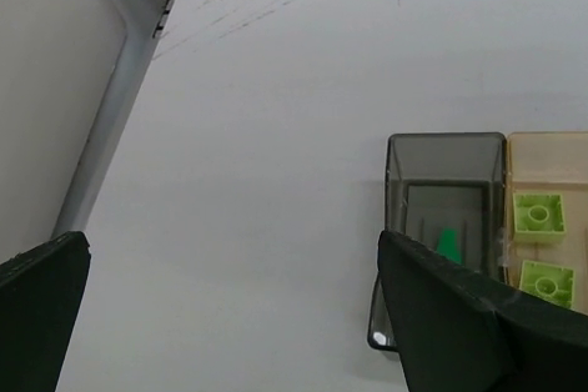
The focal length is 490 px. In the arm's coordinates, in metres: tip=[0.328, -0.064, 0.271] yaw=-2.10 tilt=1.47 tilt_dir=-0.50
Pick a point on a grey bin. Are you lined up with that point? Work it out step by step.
Grey bin: pixel (445, 162)
Where the gripper would land if it went straight down: (354, 390)
Gap right in the picture: about 0.096 m
Gap up in the picture: about 0.156 m
Picture right, in the arm's axes = (cos(yaw), sin(yaw)) = (cos(-2.10), sin(-2.10)) = (-0.505, -0.863)
Picture up, in the arm's axes = (-sin(yaw), cos(yaw)) = (0.863, -0.505)
Move = gap right * picture right + gap up * picture up = 0.096 * (-0.505, -0.863) + 0.156 * (0.863, -0.505) = (0.086, -0.162) m
Goal = tip + move = (0.328, -0.064) + (0.086, -0.162) = (0.414, -0.226) m
Length of the move = sqrt(0.086^2 + (-0.162)^2) = 0.183 m
Lined up (within 0.02 m)? 0.183 >= 0.02, so no
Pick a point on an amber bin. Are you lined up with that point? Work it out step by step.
Amber bin: pixel (569, 157)
Where the gripper would land if it went straight down: (354, 390)
Gap right in the picture: about 0.175 m
Gap up in the picture: about 0.134 m
Picture right, in the arm's axes = (cos(yaw), sin(yaw)) = (cos(-2.10), sin(-2.10)) = (-0.505, -0.863)
Picture up, in the arm's axes = (-sin(yaw), cos(yaw)) = (0.863, -0.505)
Move = gap right * picture right + gap up * picture up = 0.175 * (-0.505, -0.863) + 0.134 * (0.863, -0.505) = (0.027, -0.219) m
Goal = tip + move = (0.328, -0.064) + (0.027, -0.219) = (0.355, -0.283) m
Length of the move = sqrt(0.027^2 + (-0.219)^2) = 0.221 m
Lined up (within 0.02 m)? 0.221 >= 0.02, so no
